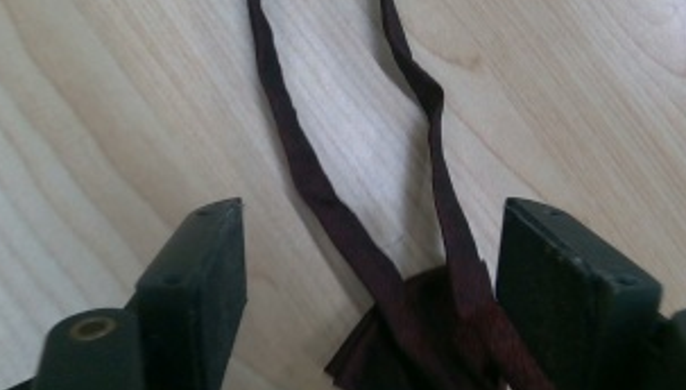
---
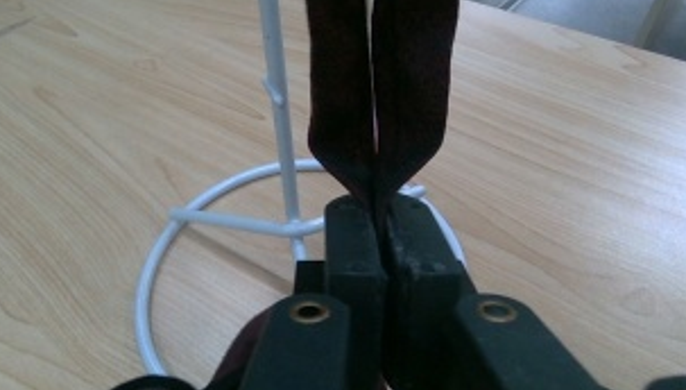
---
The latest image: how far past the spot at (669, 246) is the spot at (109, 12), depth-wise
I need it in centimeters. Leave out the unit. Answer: 16.0
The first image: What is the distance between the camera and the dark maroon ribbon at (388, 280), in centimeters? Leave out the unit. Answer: 14.7
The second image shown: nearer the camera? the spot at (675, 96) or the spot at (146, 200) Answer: spot at (146, 200)
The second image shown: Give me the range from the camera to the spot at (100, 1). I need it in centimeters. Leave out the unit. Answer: 38.5
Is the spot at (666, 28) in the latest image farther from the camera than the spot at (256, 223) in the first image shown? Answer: Yes.
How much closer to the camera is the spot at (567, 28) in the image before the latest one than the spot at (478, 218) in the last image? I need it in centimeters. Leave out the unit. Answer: 5.8
